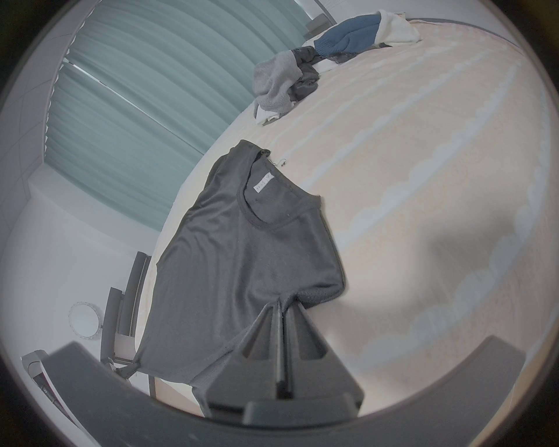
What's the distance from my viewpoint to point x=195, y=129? 123.9 centimetres
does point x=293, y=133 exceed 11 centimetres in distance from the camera yep
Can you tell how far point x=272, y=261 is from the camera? 13.3 centimetres
